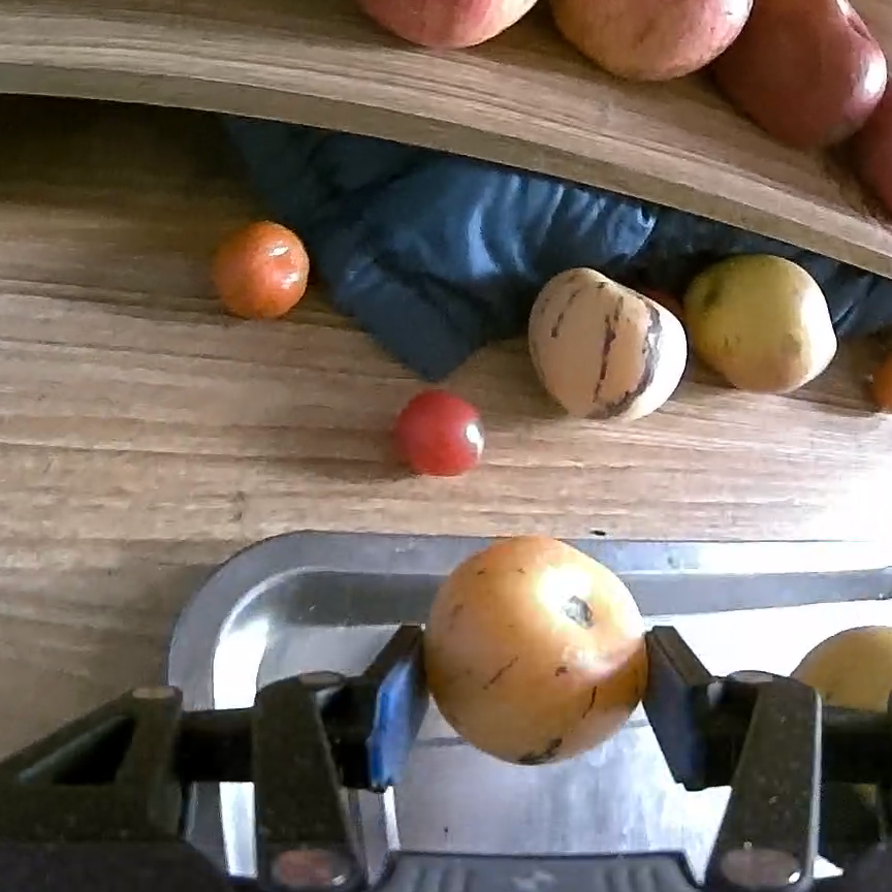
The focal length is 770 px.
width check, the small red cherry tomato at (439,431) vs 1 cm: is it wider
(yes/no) Yes.
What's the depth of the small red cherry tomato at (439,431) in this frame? 21.2 cm.
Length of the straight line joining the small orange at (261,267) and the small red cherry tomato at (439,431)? 7.0 cm.
